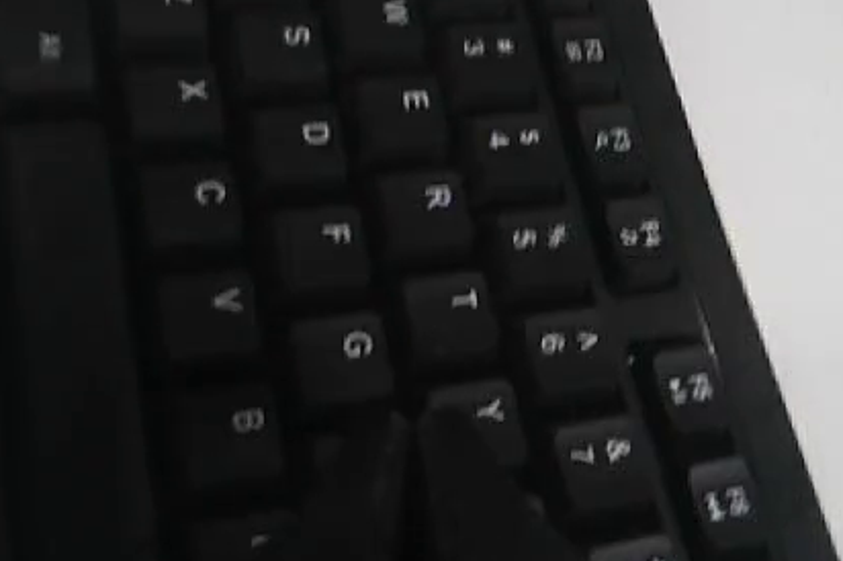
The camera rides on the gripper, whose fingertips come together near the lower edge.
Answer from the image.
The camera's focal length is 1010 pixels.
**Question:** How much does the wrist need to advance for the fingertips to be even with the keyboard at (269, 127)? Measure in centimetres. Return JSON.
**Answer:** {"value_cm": 6.1}

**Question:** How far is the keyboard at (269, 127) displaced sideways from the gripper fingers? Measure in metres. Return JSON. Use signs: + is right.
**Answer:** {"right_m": -0.022}

